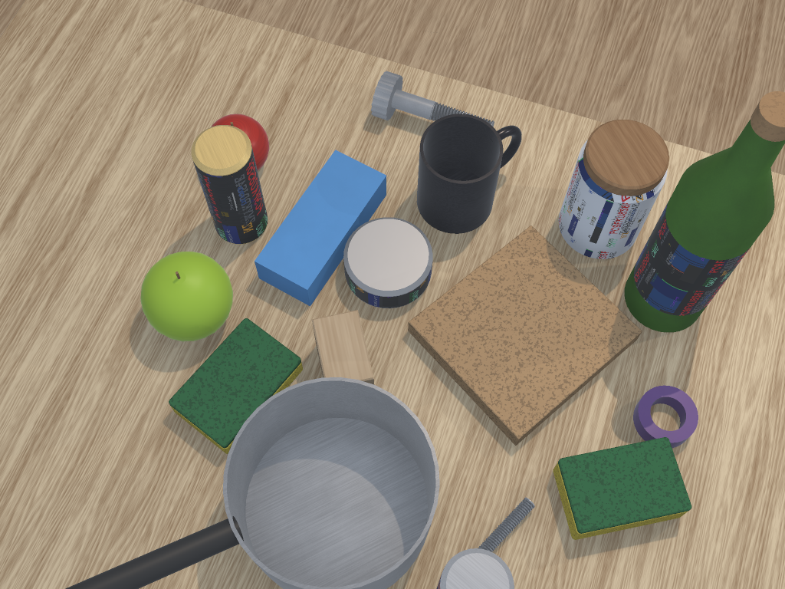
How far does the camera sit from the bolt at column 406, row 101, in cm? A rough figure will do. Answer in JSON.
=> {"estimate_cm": 97}
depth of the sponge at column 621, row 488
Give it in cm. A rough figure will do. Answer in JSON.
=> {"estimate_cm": 80}
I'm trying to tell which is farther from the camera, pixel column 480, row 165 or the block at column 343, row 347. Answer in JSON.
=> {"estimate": "pixel column 480, row 165"}
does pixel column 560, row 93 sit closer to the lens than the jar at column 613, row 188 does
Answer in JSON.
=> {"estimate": false}
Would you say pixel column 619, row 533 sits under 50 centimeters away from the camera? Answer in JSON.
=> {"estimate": false}
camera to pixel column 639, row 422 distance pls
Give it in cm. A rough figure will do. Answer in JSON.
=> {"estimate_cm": 85}
